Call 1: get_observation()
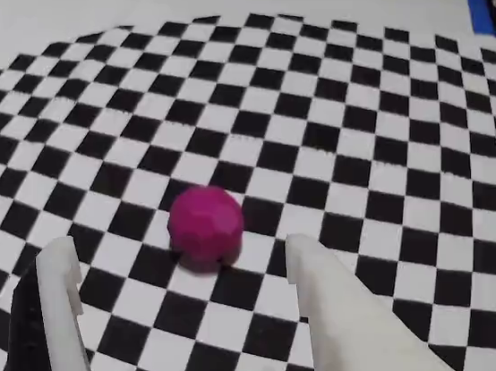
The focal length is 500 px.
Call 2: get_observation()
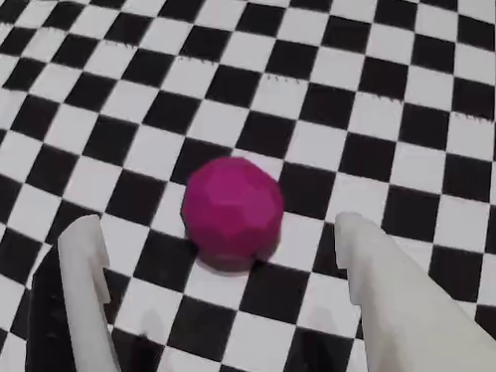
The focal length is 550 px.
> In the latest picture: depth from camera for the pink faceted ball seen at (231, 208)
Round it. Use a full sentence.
Looking through the camera, the pink faceted ball seen at (231, 208) is about 16 cm away.
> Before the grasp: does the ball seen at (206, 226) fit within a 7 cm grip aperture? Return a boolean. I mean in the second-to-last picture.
true
